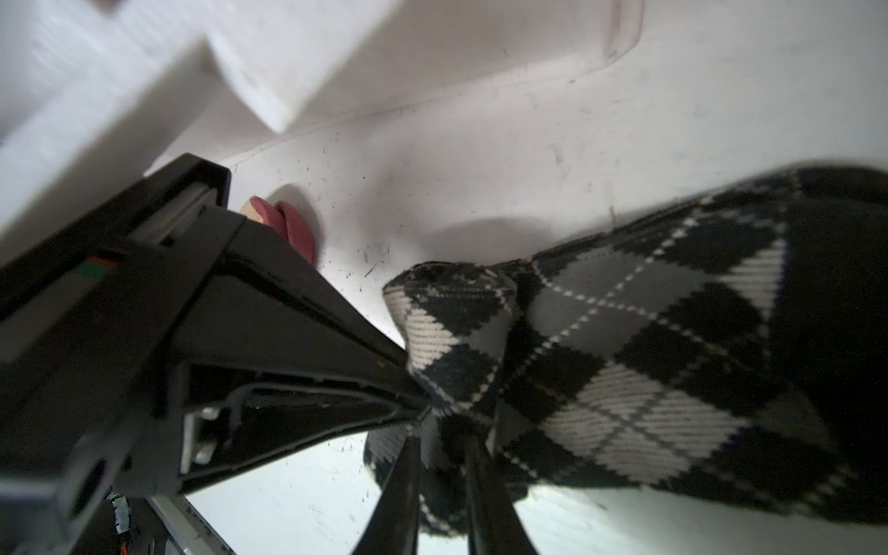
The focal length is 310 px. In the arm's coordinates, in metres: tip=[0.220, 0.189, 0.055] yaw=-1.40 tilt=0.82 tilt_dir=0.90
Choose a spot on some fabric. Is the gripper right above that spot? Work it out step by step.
Fabric: pixel (670, 355)
Going straight down, the gripper lands at: (439, 450)
Offset right in the picture ≈ 0.060 m
Offset up in the picture ≈ 0.027 m
Picture right, in the arm's axes = (cos(yaw), sin(yaw)) = (cos(-1.40), sin(-1.40)) = (0.170, -0.985)
Picture up, in the arm's axes = (-sin(yaw), cos(yaw)) = (0.985, 0.170)
Move = offset right * picture right + offset up * picture up = 0.060 * (0.170, -0.985) + 0.027 * (0.985, 0.170) = (0.037, -0.055) m
Goal = tip + move = (0.220, 0.189) + (0.037, -0.055) = (0.257, 0.134) m
Distance to move = sqrt(0.037^2 + (-0.055)^2) = 0.066 m
Lined up (within 0.02 m)? 0.066 >= 0.02, so no
